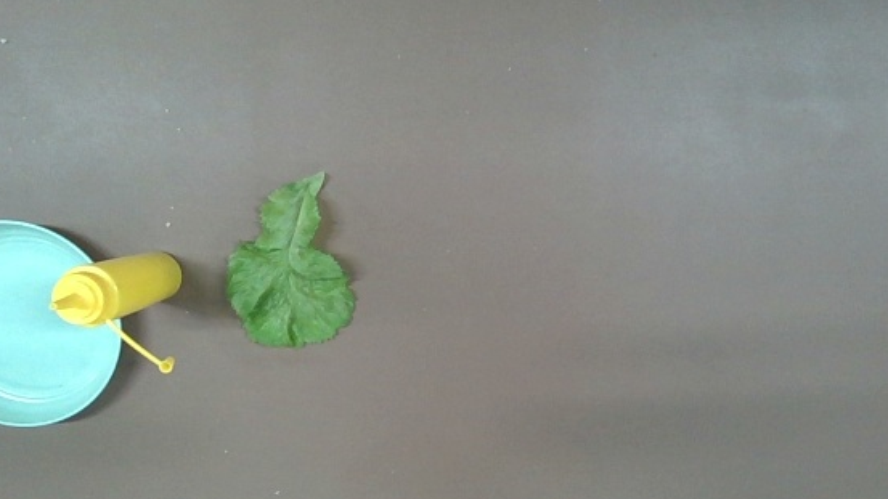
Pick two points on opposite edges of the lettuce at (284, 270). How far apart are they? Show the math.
Real span ≈ 14.7 cm
Opposite edges: (267, 198), (303, 346)
Apparent span = √((303 − 267)² + (346 − 198)²) = 152 px
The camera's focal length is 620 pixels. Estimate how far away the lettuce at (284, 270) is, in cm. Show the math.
Depth = focal length × real span / apparent span = 620 × 14.7 / 152 = 60.0 cm
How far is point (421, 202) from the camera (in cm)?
59.6
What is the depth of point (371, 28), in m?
0.570
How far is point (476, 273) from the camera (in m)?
0.608
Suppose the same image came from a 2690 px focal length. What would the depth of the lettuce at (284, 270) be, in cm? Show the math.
Depth = focal length × real span / apparent span = 2690 × 14.7 / 152 = 260.2 cm
